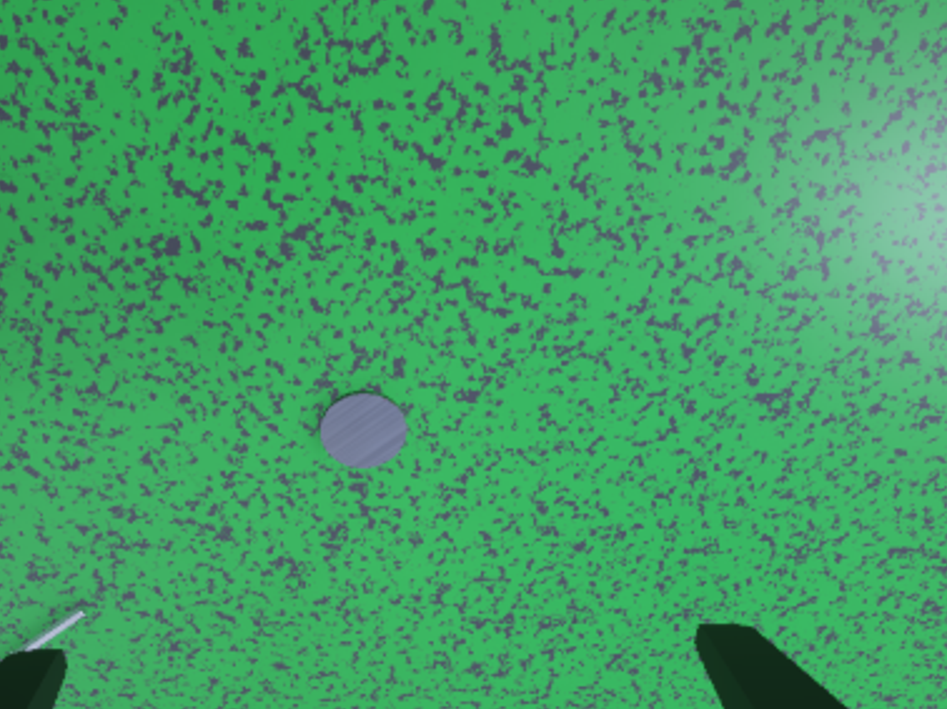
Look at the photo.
Give the along-axis distance from the fingertip plane to the coin.
Roughly 7.0 cm.
how far till the fingertips are even with the spot at (279, 36)
Roughly 6.8 cm.
To reach the spot at (88, 18), how far do I go left or right, up or down, forward or back?
Left: 5.0 cm, up: 8.4 cm, forward: 6.7 cm.
Along the tool's pointing axis, how far past the tip is the spot at (547, 454)?
Roughly 7.4 cm.
how much to nudge the hand left or right for the spot at (547, 454)
Right: 4.2 cm.
how far up or down should you move the gripper, in its own frame, to line up on the spot at (279, 36)?
Up: 8.1 cm.
What side-to-side motion aligns the claw with the spot at (279, 36)?
Left: 1.7 cm.
